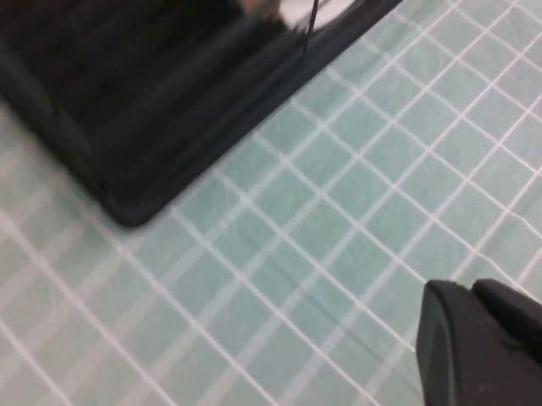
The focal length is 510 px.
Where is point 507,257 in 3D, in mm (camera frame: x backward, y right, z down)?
(-407, 184, 39)

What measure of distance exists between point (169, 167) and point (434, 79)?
0.26 metres

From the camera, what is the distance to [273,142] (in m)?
0.45

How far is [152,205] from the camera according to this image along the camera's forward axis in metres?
0.41

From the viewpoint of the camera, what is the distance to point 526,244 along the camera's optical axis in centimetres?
41.0

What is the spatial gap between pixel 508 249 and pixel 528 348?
0.36 metres

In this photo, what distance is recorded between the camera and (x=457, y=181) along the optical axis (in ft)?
1.43

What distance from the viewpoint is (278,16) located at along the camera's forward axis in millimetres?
462

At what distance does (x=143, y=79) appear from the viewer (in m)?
0.45

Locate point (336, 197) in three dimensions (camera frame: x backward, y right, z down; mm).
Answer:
(-425, 53, -9)

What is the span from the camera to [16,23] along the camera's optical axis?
48.6 cm

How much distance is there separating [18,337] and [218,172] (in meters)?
0.20

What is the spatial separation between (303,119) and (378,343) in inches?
7.91

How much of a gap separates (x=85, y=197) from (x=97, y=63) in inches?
4.95

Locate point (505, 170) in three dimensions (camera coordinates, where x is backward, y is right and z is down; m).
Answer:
(-0.440, 0.197, -0.032)

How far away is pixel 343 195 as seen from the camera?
0.43m

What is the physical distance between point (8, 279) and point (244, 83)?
24.8 centimetres

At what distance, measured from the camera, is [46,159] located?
44.0 cm
